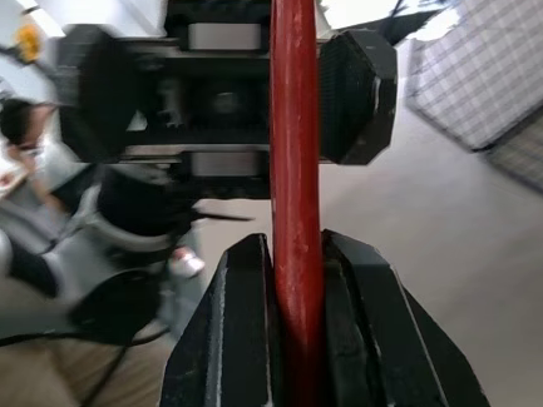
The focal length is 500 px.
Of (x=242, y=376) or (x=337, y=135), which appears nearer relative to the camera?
(x=242, y=376)

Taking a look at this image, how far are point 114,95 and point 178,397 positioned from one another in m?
0.098

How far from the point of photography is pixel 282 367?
0.220ft

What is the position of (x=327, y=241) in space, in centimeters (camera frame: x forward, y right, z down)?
(8.5, 1.0, 0.6)

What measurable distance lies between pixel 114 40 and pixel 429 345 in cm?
11.6

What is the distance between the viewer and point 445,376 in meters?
0.062

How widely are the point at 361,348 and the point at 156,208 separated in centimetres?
24.3

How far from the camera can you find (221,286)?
0.240 feet

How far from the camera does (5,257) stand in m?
0.277

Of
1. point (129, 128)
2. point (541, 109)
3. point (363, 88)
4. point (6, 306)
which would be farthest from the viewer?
point (541, 109)

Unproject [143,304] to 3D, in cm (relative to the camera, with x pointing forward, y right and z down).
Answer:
(32.9, -8.6, 6.9)

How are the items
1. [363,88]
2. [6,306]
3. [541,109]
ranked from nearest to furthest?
[363,88] < [6,306] < [541,109]

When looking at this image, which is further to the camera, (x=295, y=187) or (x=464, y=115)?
(x=464, y=115)

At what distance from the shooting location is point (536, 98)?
0.371 m

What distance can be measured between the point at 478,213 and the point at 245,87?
22.7 cm

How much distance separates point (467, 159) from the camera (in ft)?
1.230

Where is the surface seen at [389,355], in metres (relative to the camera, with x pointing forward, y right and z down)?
(0.063, 0.015, 0.019)

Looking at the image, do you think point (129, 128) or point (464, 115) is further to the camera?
point (464, 115)

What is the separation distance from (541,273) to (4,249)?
0.300 metres

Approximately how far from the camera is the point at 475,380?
63mm

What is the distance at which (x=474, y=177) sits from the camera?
0.357 metres

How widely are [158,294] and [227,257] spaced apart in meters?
0.270

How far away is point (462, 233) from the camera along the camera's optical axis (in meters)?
0.325
